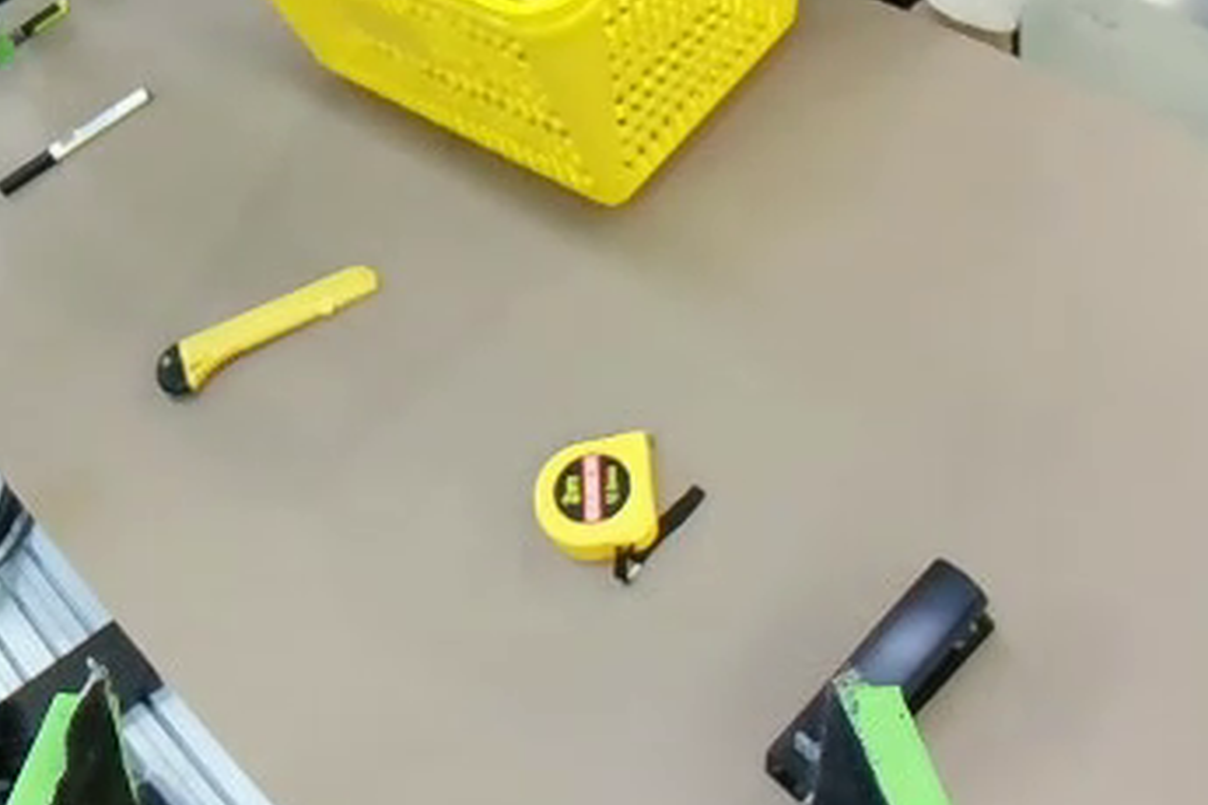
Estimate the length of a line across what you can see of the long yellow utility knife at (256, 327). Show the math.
True span ≈ 14.2 cm
Edge pixels: (158, 382), (367, 266)
Span in pixels = sqrt((367 - 158)^2 + (382 - 266)^2) = 239 px
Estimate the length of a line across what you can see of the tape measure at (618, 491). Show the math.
True span ≈ 6.1 cm
Edge pixels: (562, 548), (651, 459)
Span in pixels = sqrt((651 - 562)^2 + (548 - 459)^2) = 126 px
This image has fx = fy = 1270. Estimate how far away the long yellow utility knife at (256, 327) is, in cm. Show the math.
Depth = focal length * true span / span in pixels = 1270 * 14.2 / 239 = 75.5 cm
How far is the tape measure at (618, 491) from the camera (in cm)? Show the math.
Depth = focal length * true span / span in pixels = 1270 * 6.1 / 126 = 61.5 cm
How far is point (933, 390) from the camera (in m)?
0.61
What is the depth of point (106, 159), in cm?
91.3
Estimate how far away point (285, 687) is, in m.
0.62
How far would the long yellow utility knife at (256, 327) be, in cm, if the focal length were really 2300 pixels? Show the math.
Depth = focal length * true span / span in pixels = 2300 * 14.2 / 239 = 136.7 cm
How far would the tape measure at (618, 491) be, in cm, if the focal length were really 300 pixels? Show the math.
Depth = focal length * true span / span in pixels = 300 * 6.1 / 126 = 14.5 cm
